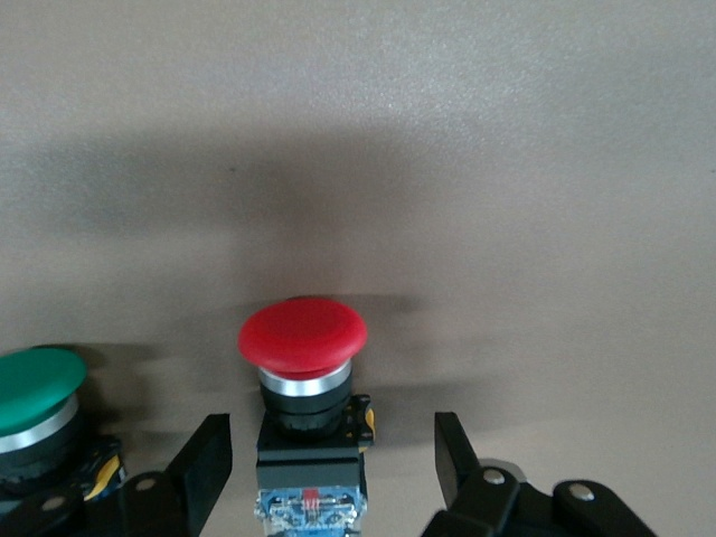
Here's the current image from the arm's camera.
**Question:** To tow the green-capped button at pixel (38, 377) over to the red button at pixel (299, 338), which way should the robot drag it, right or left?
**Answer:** right

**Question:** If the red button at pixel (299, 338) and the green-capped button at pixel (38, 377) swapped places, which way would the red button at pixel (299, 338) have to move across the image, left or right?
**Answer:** left

